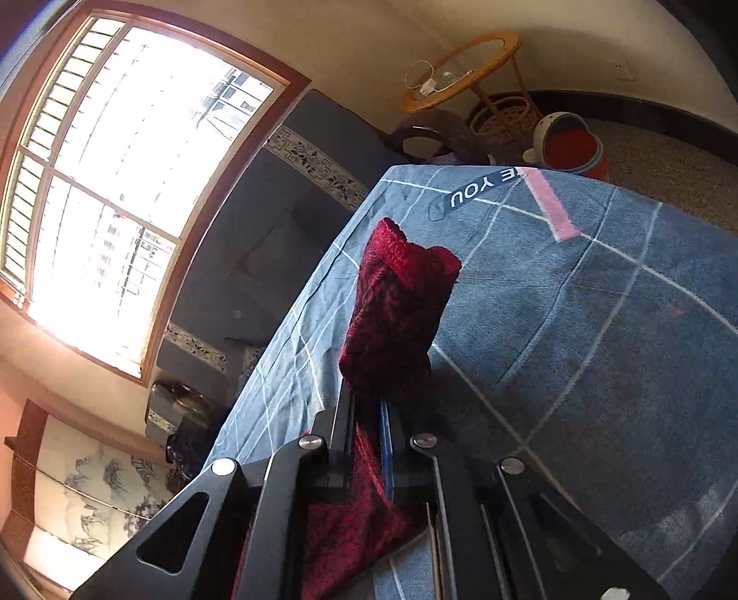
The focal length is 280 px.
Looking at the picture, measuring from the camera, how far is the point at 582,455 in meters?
0.09

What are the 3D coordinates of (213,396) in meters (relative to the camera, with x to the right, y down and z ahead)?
(-0.847, 0.449, 1.360)

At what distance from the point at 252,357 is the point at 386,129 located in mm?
1205

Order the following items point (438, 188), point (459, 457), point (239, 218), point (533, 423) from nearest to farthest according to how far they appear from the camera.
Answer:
point (459, 457)
point (533, 423)
point (438, 188)
point (239, 218)

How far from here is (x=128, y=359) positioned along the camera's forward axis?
1.39 metres

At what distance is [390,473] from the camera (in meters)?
0.07

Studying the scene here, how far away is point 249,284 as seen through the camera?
1.06 m

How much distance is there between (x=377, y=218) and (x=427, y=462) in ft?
1.09

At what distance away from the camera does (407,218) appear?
30.1 centimetres

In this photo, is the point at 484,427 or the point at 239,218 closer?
the point at 484,427

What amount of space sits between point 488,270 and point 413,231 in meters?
0.11

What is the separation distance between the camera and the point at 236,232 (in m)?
1.02

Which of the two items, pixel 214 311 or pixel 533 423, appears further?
pixel 214 311

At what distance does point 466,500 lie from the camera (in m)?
0.05

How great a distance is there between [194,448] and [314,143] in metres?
1.37

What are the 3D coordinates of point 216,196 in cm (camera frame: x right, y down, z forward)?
(-68.5, -53.2, 107.6)

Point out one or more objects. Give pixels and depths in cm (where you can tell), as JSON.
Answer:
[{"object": "red bucket", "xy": [572, 148], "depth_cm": 53.6}, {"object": "round wicker side table", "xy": [461, 69]}, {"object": "blanket", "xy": [600, 346], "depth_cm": 10.8}]

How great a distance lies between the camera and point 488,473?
65mm
